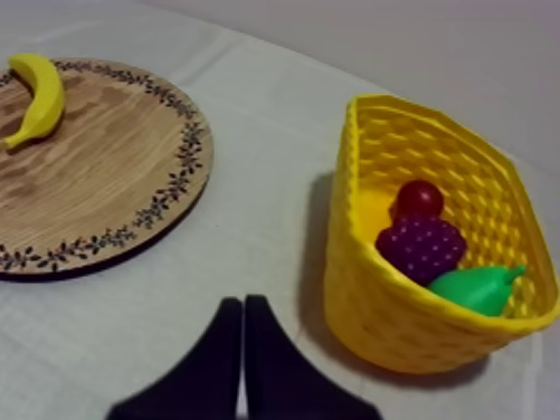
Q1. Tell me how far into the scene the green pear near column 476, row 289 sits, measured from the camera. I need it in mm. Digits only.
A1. 272

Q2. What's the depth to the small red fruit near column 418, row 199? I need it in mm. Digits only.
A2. 392

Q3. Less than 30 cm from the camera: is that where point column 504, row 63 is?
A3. Nope.

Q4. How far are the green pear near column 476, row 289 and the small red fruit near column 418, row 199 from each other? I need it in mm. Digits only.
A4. 135

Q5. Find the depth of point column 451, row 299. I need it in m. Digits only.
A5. 0.282

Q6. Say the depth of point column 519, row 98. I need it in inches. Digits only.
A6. 22.3

